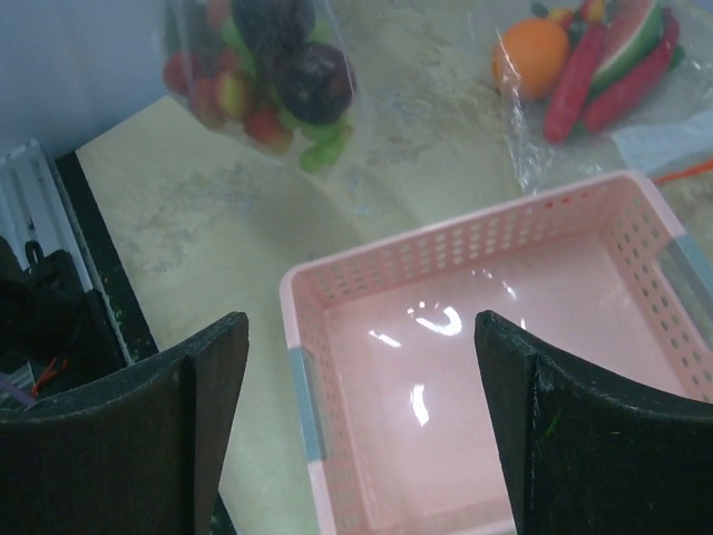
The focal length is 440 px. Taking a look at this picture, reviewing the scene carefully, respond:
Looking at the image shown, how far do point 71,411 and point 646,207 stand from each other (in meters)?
0.371

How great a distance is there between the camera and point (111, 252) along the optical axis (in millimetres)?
498

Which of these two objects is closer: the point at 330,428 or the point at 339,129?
the point at 339,129

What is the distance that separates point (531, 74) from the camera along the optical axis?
425 mm

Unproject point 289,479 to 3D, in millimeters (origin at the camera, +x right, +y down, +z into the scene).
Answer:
(-63, 173, 365)

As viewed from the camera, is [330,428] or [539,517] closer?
[539,517]

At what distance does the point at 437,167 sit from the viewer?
46.3 cm

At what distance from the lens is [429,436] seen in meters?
0.359

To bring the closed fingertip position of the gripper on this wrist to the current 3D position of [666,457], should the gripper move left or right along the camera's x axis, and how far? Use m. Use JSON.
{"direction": "right", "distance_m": 0.040}

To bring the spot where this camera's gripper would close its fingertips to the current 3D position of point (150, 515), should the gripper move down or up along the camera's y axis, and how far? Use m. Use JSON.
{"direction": "down", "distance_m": 0.030}

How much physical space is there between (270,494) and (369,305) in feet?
0.598

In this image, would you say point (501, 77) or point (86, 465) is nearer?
point (86, 465)

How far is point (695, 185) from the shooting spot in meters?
0.405

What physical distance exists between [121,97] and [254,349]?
1.414ft

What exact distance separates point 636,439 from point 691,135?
0.480m

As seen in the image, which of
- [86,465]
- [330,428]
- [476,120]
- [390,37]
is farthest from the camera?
[390,37]

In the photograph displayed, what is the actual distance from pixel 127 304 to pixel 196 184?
0.156 meters

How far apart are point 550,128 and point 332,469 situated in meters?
0.364

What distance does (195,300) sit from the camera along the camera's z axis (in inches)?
17.73

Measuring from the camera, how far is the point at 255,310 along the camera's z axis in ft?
1.422

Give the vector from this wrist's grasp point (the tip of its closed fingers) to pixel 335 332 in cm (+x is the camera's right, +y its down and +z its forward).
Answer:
(-2.5, 4.0, 26.0)

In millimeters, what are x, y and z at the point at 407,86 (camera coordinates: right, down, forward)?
(51, -221, 516)

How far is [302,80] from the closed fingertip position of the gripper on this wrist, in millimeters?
187

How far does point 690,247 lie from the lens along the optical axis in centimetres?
30.1

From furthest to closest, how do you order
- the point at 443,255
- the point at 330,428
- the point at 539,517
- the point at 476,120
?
the point at 476,120
the point at 443,255
the point at 330,428
the point at 539,517

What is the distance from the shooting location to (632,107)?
425 millimetres

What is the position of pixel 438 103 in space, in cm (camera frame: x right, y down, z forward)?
(8.5, -19.4, 49.8)
